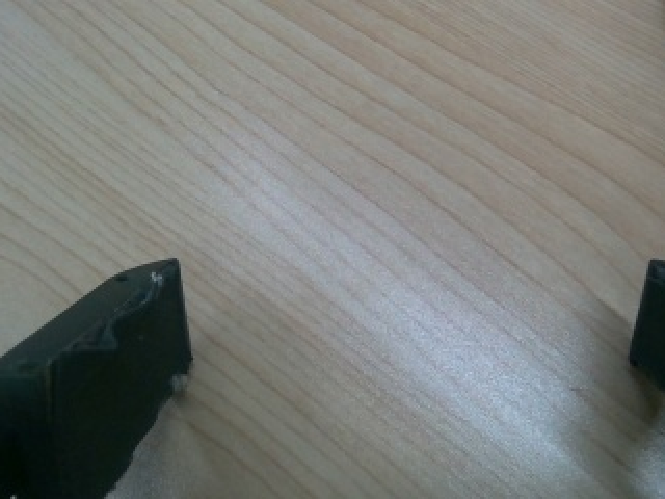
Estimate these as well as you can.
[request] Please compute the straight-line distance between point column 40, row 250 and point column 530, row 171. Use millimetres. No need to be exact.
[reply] roughly 125 millimeters
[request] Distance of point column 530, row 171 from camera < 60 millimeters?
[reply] no
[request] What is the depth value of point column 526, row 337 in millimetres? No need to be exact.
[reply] roughly 96 millimeters
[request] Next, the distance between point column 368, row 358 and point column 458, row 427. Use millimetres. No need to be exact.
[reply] roughly 23 millimeters
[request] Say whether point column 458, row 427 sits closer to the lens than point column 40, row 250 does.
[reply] yes
